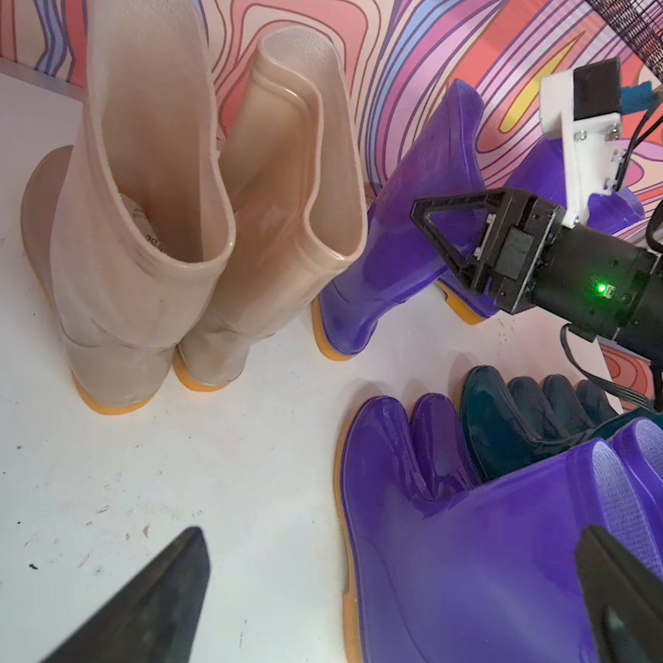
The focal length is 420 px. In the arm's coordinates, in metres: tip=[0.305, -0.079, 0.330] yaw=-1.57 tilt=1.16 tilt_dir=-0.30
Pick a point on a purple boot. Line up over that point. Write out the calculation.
Purple boot: at (399, 264)
Spot straight below the gripper: (153, 599)
Error right in the picture ≈ 0.100 m
Error up in the picture ≈ 0.225 m
Picture right, in the arm's axes = (cos(yaw), sin(yaw)) = (cos(-1.57), sin(-1.57)) = (0.001, -1.000)
Picture up, in the arm's axes = (-sin(yaw), cos(yaw)) = (1.000, 0.001)
Move = error right * picture right + error up * picture up = 0.100 * (0.001, -1.000) + 0.225 * (1.000, 0.001) = (0.225, -0.100) m
Goal = tip + move = (0.305, -0.079) + (0.225, -0.100) = (0.530, -0.179) m
Distance to move = sqrt(0.225^2 + (-0.100)^2) = 0.246 m
Lined up already (within 0.02 m)? 0.246 >= 0.02, so no
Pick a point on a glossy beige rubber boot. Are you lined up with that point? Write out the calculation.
Glossy beige rubber boot: at (144, 284)
Spot straight below the gripper: (153, 599)
Error right in the picture ≈ -0.068 m
Error up in the picture ≈ 0.092 m
Picture right, in the arm's axes = (cos(yaw), sin(yaw)) = (cos(-1.57), sin(-1.57)) = (0.001, -1.000)
Picture up, in the arm's axes = (-sin(yaw), cos(yaw)) = (1.000, 0.001)
Move = error right * picture right + error up * picture up = -0.068 * (0.001, -1.000) + 0.092 * (1.000, 0.001) = (0.092, 0.068) m
Goal = tip + move = (0.305, -0.079) + (0.092, 0.068) = (0.397, -0.011) m
Distance to move = sqrt(0.092^2 + 0.068^2) = 0.114 m
Lined up (within 0.02 m)? 0.114 >= 0.02, so no
